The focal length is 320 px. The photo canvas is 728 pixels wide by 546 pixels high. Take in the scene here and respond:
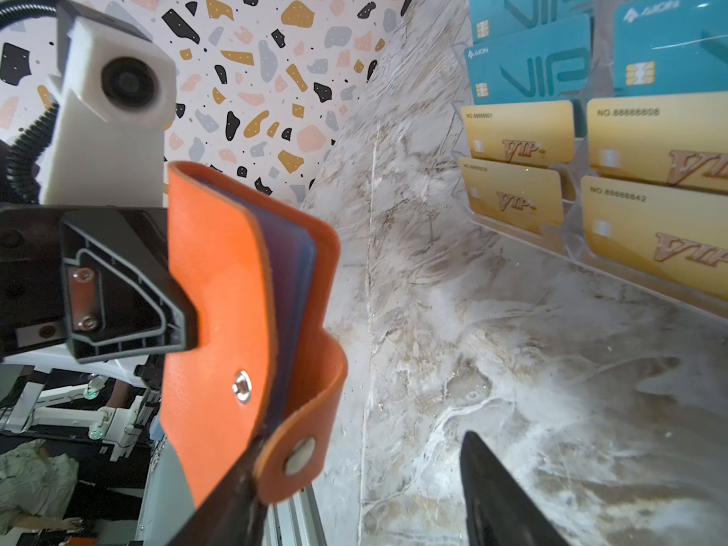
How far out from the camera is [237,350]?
96 millimetres

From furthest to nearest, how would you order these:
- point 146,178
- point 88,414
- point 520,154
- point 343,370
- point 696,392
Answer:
point 88,414 → point 520,154 → point 146,178 → point 696,392 → point 343,370

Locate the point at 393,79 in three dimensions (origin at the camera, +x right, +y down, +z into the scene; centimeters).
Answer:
(5.0, -30.6, 53.0)

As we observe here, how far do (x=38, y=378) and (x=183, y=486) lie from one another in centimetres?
44.3

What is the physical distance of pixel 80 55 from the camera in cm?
12.2

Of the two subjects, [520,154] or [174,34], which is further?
[174,34]

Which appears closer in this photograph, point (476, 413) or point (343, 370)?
point (343, 370)

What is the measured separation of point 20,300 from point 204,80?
1.939ft

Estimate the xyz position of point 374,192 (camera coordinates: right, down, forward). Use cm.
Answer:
(1.4, -10.4, 43.6)

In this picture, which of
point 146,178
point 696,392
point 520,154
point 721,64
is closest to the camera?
point 721,64

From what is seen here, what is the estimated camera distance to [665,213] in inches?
5.31

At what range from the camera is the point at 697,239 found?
130mm

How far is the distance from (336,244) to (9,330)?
160 millimetres

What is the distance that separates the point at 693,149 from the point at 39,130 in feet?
0.905

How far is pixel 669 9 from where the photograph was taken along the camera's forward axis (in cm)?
11.6

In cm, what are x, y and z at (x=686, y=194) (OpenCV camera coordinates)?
(12.8, -2.9, 12.5)

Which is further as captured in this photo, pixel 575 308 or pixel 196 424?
pixel 575 308

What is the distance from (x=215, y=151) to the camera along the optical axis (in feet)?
2.111

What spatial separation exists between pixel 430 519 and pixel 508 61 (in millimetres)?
273

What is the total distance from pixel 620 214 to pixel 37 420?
156.0cm

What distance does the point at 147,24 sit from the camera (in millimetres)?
538

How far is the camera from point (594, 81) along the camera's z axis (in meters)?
0.151

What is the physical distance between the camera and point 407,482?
232 millimetres
